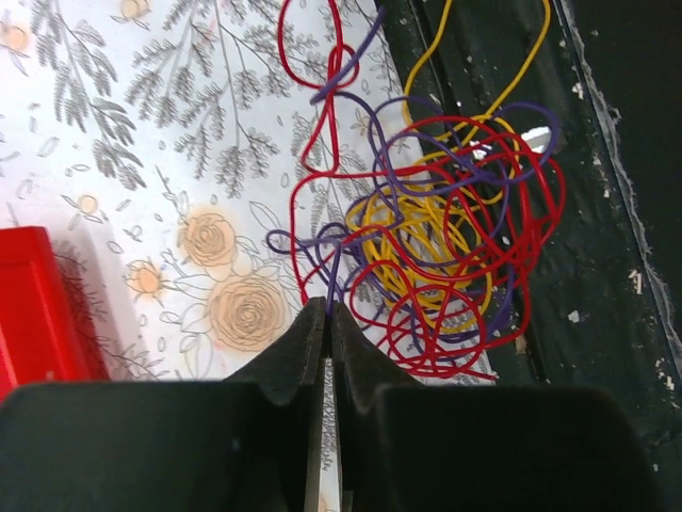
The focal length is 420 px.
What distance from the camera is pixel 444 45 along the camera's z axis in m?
0.204

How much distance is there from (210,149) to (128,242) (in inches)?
2.47

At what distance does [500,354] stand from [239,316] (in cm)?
13.4

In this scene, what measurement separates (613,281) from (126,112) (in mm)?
258

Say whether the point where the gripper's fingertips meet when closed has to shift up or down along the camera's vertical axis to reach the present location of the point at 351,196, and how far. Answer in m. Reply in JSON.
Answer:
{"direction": "up", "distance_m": 0.049}

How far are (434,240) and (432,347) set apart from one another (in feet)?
0.173

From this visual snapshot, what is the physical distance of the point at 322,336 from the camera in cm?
10.6

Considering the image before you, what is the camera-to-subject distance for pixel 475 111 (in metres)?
0.206

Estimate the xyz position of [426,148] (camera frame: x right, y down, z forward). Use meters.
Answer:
(0.046, -0.055, 0.205)

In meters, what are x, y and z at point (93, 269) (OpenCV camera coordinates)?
(-0.122, 0.005, 0.212)

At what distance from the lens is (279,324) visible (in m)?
0.211

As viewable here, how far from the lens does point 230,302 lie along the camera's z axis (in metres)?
0.211

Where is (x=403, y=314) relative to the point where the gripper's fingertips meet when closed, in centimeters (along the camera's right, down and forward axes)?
(3.7, 0.9, 5.9)

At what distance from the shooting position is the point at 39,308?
7.03 inches

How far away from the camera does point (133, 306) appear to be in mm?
212

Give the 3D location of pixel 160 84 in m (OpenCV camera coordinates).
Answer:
(-0.086, -0.087, 0.206)

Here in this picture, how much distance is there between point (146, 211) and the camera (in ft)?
0.687

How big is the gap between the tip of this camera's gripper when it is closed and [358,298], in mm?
61

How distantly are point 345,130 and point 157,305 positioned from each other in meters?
0.129

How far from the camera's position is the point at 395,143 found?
204 millimetres

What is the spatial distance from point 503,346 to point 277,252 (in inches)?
4.87

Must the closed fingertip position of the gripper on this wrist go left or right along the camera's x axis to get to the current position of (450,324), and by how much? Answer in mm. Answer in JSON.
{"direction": "right", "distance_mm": 60}
